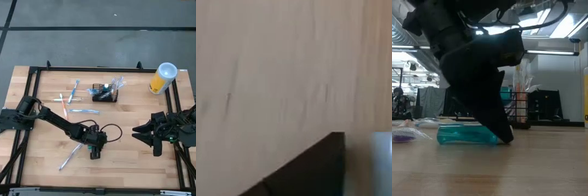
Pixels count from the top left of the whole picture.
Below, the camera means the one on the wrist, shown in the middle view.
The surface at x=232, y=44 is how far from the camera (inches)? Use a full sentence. The depth of the surface at x=232, y=44 is 4.7 inches.
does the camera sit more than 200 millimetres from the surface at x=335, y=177 no
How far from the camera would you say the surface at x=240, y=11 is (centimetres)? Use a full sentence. The camera is separated from the surface at x=240, y=11 by 12.0 centimetres.
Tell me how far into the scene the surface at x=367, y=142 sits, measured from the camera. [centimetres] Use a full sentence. The z-distance from the camera to the surface at x=367, y=142 is 10.9 centimetres.
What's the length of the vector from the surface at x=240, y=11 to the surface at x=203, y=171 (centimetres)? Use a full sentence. The Euclidean distance from the surface at x=240, y=11 to the surface at x=203, y=171 measures 4.6 centimetres.
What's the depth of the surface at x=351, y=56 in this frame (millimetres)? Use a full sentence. The surface at x=351, y=56 lies at roughly 114 millimetres from the camera.
